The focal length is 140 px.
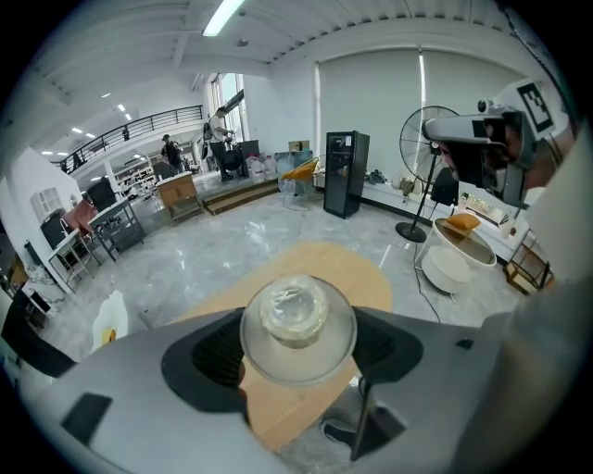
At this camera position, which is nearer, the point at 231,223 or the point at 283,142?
the point at 231,223

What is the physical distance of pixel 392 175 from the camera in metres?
1.888

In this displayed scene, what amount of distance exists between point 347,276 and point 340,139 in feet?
5.154

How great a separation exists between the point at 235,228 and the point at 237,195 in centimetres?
115.1

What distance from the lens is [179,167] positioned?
3.068m

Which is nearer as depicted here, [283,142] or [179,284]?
[179,284]

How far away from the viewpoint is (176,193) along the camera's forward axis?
185.6cm

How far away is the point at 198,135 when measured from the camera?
232.89 inches

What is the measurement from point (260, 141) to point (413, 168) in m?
3.742

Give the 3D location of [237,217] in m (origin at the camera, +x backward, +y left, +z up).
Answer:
(-2.109, 0.927, 0.317)

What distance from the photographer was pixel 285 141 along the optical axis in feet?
9.353

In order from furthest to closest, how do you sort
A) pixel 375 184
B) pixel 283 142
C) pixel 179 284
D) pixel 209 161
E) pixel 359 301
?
pixel 209 161, pixel 283 142, pixel 375 184, pixel 179 284, pixel 359 301

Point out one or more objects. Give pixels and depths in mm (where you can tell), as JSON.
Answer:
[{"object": "table", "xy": [315, 268], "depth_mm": 577}, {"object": "small clear round container", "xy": [298, 329]}]

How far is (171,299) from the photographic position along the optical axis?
0.937m

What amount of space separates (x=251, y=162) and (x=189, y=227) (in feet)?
6.396

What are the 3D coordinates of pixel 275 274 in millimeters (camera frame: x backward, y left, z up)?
(-557, 84, -153)

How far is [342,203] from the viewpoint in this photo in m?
1.789

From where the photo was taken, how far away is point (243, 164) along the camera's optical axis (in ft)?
10.550
